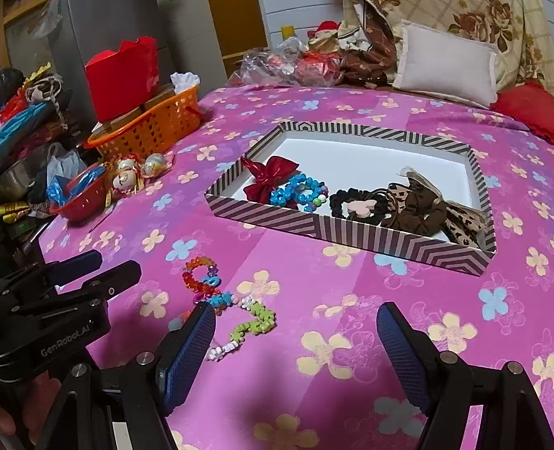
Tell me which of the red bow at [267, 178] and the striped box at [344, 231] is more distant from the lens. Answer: The red bow is the farther one.
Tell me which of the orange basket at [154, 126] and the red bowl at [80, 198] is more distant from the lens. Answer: The orange basket is the farther one.
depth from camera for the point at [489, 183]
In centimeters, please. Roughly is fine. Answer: Somewhere near 28 centimeters.
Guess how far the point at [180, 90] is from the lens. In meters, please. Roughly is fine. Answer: The point at [180, 90] sits about 0.55 meters away.
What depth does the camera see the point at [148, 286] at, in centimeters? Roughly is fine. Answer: About 27 centimeters.
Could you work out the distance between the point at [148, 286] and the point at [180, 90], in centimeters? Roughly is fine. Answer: It's about 51 centimeters.
